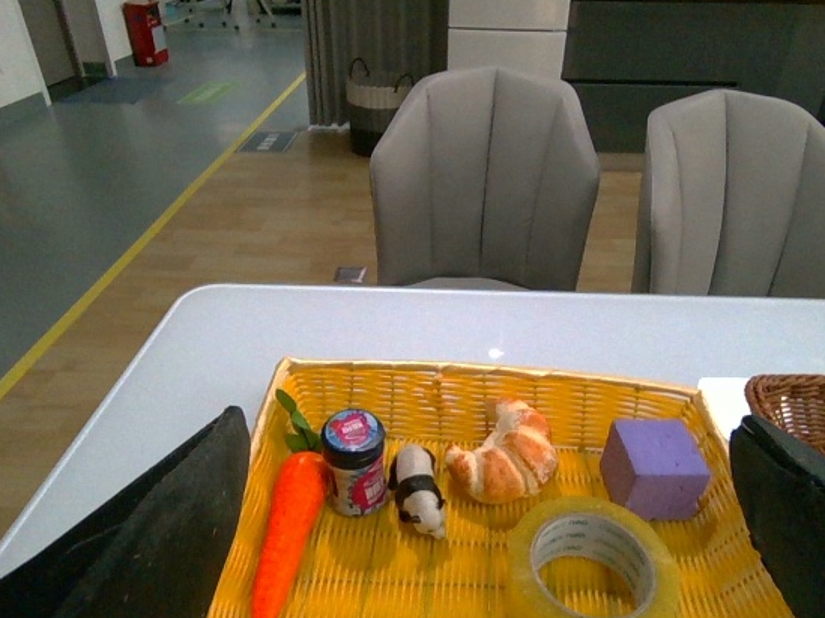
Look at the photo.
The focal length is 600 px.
* **sideways alignment to the carrot at pixel column 290, row 540:** 107 mm left.
* **the carrot at pixel column 290, row 540 offset above or below gripper aim (wrist camera):** 290 mm down.
* **the carrot at pixel column 290, row 540 forward distance from tips along the tool axis:** 209 mm.
